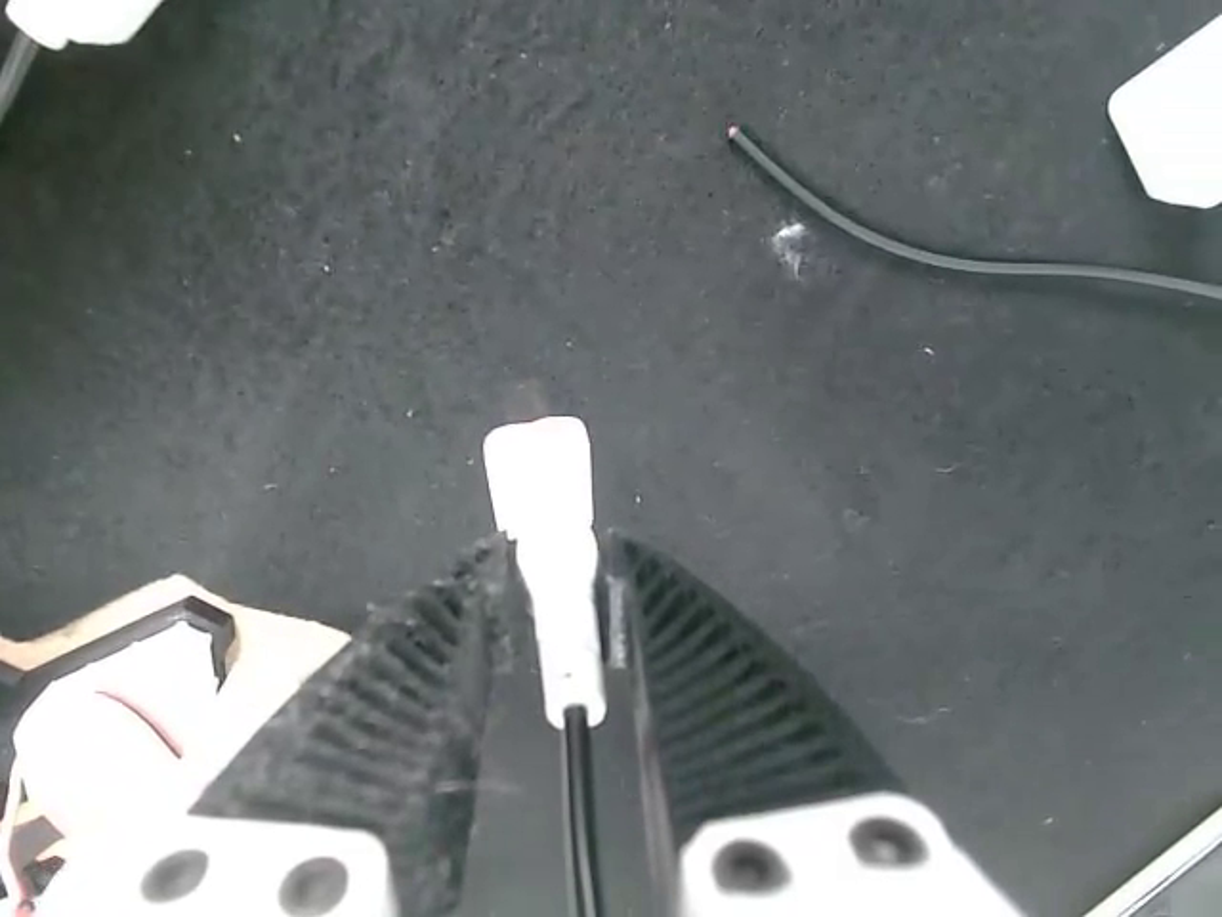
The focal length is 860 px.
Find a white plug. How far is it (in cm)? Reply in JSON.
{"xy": [541, 476], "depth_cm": 13.3}
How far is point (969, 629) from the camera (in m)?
0.257
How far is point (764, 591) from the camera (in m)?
0.250
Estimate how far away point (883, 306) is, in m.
0.219
